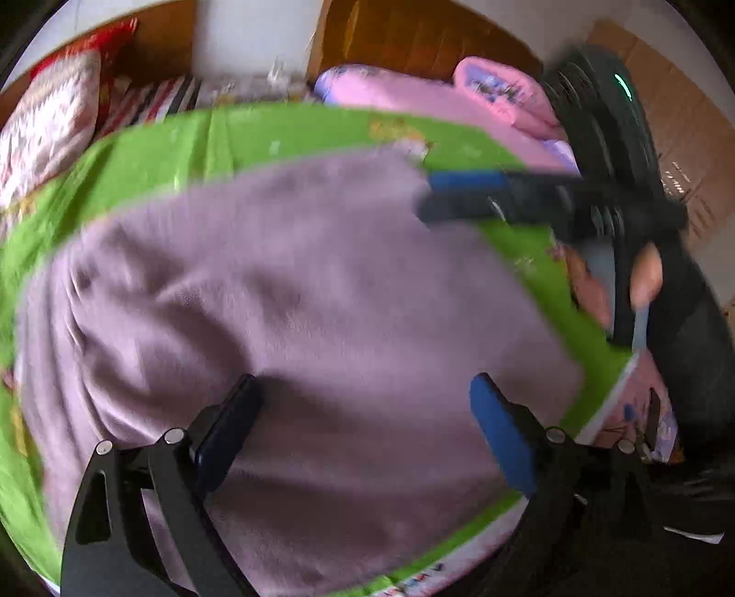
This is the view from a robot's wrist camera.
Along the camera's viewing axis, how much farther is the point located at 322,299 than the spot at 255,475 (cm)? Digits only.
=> 4.7
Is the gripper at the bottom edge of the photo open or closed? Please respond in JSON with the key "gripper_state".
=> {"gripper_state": "open"}
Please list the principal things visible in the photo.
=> Mauve cloth, green sheet, pillow, pink bedding, two grippers, cardboard
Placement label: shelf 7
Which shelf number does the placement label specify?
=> Shelf 7
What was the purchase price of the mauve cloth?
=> The price of the mauve cloth cannot be determined from the photo.
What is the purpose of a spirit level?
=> A spirit level is used to determine whether a surface is horizontal or vertical.
